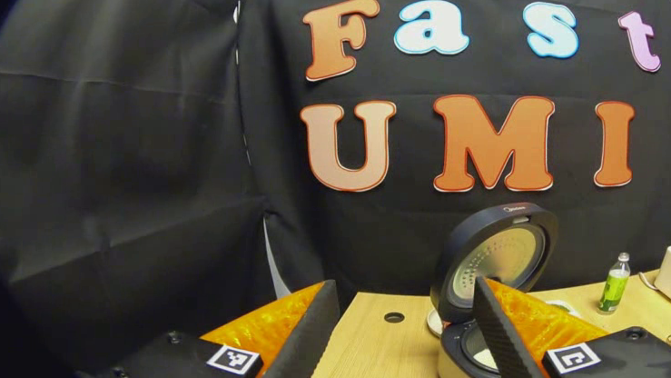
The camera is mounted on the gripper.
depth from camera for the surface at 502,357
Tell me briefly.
I'd say 3 inches.
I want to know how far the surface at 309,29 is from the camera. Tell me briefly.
36 inches, roughly.
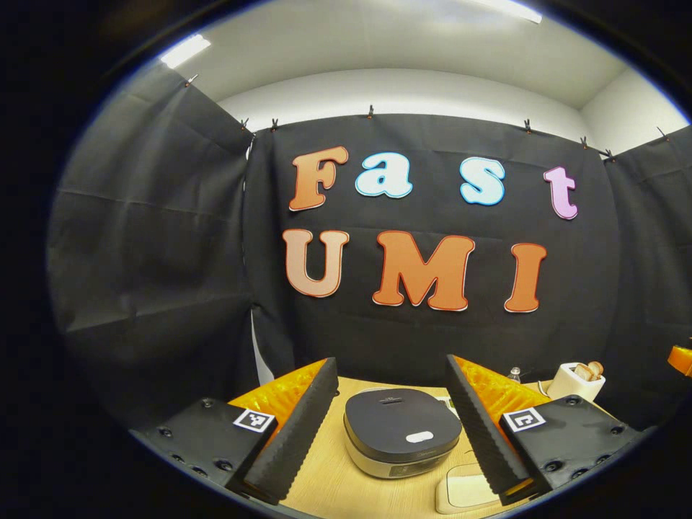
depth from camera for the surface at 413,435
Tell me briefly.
I'd say 11 inches.
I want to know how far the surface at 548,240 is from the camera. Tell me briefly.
26 inches, roughly.
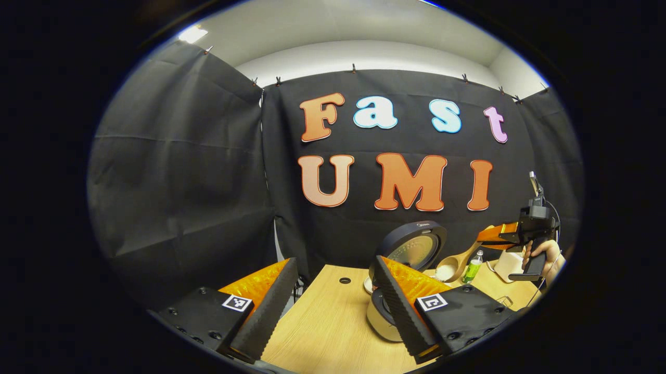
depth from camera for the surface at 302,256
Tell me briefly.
I'd say 44 inches.
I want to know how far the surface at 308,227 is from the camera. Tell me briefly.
41 inches, roughly.
